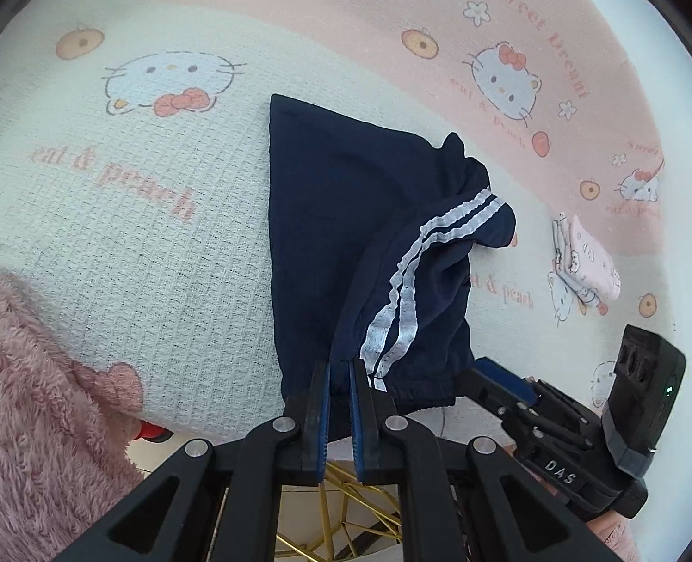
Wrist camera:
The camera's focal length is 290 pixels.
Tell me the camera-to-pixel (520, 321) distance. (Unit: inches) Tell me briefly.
Close to 12.1 inches.
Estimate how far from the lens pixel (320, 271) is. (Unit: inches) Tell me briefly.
The depth is 7.3 inches.
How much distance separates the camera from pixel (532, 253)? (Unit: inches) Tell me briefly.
I'd estimate 14.1 inches.
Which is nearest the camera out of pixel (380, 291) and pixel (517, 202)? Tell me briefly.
Pixel (380, 291) is closer to the camera.
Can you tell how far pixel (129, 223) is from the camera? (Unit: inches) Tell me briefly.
Depth: 5.4 inches.
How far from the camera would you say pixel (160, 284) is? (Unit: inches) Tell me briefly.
5.6 inches, roughly.
